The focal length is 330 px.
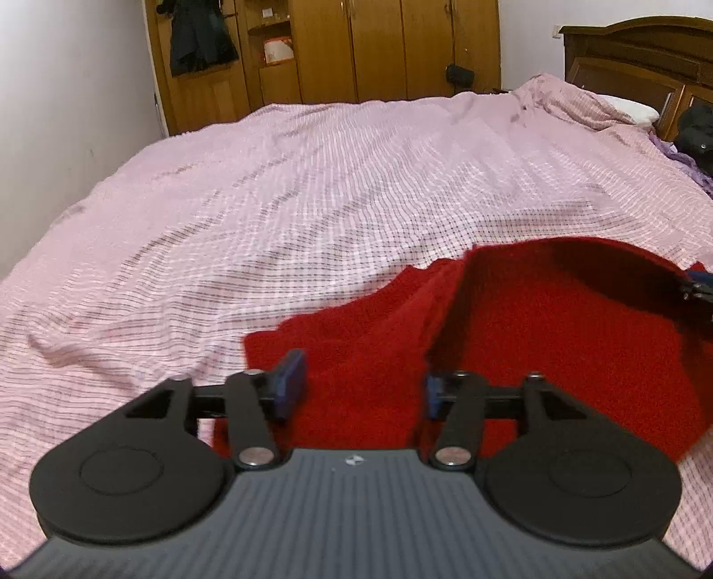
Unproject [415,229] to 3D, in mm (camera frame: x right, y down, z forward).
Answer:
(67, -58, 367)

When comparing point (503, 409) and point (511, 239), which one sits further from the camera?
point (511, 239)

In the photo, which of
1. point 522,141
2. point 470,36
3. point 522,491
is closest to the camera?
point 522,491

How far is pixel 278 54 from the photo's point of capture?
7.081ft

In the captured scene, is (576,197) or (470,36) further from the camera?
(470,36)

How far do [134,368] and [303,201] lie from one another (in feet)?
1.049

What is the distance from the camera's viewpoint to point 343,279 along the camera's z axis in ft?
1.039

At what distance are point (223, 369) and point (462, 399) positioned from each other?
0.680 feet

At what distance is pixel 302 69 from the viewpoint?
213.2 centimetres

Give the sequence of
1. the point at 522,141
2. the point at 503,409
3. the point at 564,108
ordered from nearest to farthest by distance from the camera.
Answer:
the point at 503,409, the point at 522,141, the point at 564,108

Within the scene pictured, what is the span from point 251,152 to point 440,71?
213.1 cm

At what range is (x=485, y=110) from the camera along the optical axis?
98.4cm

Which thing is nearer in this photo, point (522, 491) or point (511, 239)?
point (522, 491)

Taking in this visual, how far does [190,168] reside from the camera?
69.1 cm

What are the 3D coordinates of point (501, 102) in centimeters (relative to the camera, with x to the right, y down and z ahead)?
(57.6, -71.1, 110.5)

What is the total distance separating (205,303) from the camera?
0.956 ft

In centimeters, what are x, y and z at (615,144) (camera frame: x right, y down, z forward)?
(69.6, -36.8, 64.1)

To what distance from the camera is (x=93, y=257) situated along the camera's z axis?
0.398 meters

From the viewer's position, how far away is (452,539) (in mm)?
39

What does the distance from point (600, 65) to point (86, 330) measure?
1950mm

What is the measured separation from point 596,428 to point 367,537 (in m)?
0.058

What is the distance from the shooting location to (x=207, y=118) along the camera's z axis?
2786mm

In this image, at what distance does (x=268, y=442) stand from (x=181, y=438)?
2.0 cm
